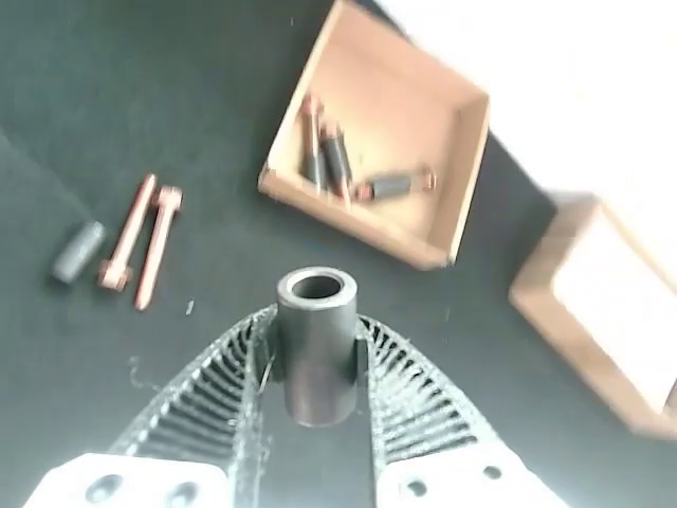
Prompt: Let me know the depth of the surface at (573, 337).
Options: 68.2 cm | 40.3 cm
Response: 40.3 cm

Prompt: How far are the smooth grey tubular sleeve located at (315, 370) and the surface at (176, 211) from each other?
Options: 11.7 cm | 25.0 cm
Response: 25.0 cm

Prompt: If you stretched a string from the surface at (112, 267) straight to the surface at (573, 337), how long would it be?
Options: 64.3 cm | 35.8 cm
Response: 35.8 cm

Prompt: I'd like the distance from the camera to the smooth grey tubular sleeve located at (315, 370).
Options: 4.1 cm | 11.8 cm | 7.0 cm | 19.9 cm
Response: 11.8 cm

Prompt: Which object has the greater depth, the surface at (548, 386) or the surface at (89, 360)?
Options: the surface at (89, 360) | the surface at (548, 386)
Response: the surface at (548, 386)

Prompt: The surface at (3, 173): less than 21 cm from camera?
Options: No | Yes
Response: No

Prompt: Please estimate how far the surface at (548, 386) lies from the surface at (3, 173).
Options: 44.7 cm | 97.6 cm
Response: 44.7 cm

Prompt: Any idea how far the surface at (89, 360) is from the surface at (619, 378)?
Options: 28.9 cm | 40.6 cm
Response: 40.6 cm

